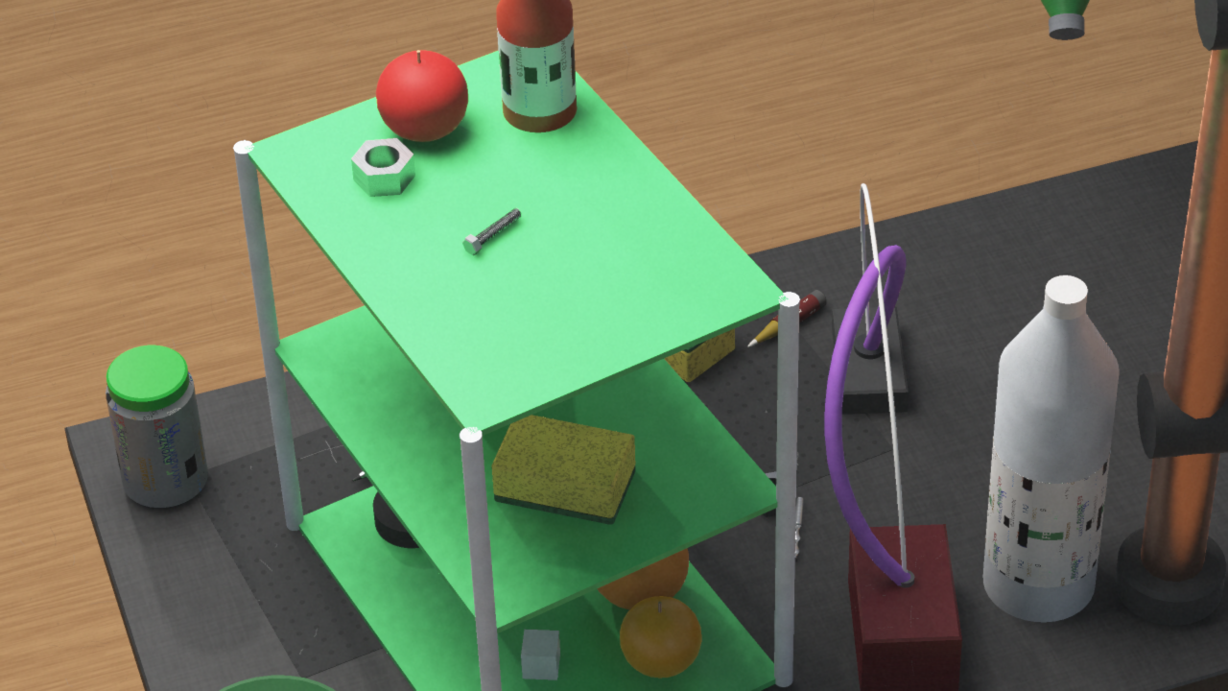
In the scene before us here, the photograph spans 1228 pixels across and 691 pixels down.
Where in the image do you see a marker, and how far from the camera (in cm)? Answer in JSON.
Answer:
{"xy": [806, 311], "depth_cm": 276.2}

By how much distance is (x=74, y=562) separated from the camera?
3628 mm

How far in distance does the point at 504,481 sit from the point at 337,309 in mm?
1621

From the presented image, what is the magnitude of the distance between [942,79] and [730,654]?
1846 mm

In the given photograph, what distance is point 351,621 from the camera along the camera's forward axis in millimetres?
2535

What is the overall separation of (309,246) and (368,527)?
1.443 metres

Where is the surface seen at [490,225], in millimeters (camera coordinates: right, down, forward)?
(-86, -84, 2258)

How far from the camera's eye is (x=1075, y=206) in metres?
2.870

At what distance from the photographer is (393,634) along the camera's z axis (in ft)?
8.255

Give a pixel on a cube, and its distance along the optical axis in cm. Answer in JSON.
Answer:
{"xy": [540, 655], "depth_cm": 246.2}

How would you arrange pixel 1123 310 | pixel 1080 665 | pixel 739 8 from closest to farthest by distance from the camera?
pixel 1080 665 < pixel 1123 310 < pixel 739 8

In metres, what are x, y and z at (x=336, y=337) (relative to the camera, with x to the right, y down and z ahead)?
(-0.213, -0.006, 2.477)

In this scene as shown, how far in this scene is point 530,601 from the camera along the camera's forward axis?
227.5 centimetres

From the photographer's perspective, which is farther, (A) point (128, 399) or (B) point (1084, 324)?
(A) point (128, 399)

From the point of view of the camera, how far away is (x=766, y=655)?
2.491 m

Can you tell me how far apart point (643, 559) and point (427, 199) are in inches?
11.74

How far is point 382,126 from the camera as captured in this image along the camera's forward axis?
235.2cm

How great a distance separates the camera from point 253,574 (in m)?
2.574

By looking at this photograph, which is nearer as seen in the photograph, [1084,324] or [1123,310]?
[1084,324]
